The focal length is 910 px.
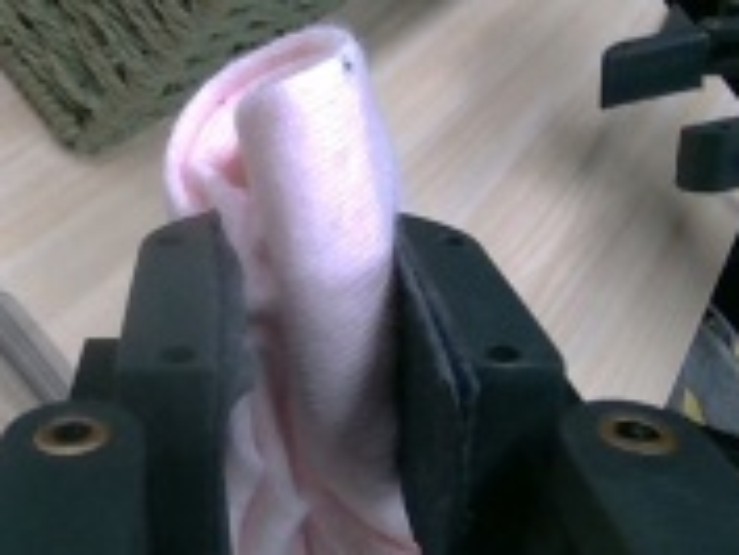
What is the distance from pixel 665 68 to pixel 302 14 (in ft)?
0.483

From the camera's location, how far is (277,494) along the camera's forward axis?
0.353 ft

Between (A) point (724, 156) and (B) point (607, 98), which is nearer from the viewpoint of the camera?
(A) point (724, 156)

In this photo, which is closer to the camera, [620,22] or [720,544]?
[720,544]

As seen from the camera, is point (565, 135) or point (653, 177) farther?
point (653, 177)

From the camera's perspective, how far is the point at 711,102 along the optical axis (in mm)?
515

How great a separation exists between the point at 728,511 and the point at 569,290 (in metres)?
0.308

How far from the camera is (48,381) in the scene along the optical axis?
0.667ft

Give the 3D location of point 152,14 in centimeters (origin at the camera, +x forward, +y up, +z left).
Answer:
(19.2, 5.8, 4.8)

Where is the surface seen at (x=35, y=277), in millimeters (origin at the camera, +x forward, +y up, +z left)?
(212, 0, 82)

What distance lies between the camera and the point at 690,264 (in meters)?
0.432

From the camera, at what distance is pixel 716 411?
5.441 feet

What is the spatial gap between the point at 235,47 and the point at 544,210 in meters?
0.165

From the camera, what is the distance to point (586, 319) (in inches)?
14.21

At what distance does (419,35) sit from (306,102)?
11.41 inches

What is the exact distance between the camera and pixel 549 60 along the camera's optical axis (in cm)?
41.8

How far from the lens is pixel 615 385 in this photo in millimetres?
356
